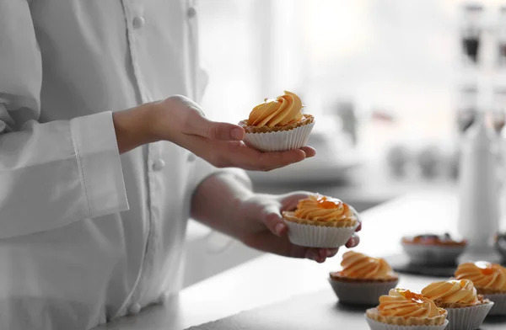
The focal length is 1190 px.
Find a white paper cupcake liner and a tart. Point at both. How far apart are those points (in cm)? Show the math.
White paper cupcake liner: pixel (319, 235), depth ≈ 124.7 cm
Tart: pixel (278, 125), depth ≈ 116.6 cm
Difference across the image ≈ 12.1 cm
Depth difference = 124.7 - 116.6 = 8.1 cm
Distance = √(difference across the image² + depth difference²) = √(12.1² + 8.1²) = 14.6 cm
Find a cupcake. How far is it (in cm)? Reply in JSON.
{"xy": [320, 222], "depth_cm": 124.8}
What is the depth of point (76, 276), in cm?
117.0
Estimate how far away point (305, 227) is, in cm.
123.6
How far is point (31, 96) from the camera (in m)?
1.108
